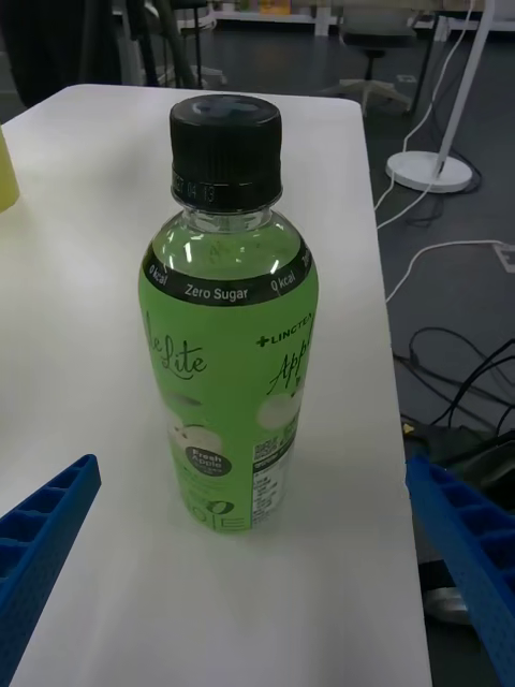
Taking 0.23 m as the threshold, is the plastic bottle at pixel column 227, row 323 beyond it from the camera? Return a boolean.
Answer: False
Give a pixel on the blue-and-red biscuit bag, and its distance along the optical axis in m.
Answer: Can't see any blue-and-red biscuit bag.
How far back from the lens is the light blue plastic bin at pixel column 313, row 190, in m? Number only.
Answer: Not found.
